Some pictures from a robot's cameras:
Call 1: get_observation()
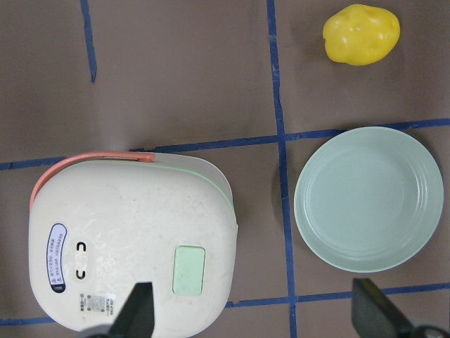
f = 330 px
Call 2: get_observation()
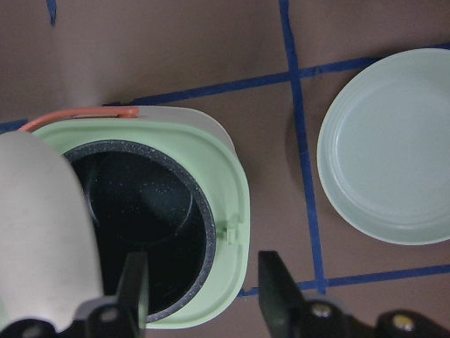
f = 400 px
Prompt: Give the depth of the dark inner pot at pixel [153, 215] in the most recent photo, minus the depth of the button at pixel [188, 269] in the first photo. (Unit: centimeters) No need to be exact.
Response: 11 cm

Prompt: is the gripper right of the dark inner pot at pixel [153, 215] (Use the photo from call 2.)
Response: yes

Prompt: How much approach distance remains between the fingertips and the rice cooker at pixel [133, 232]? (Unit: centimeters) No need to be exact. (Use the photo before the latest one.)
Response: 12 cm

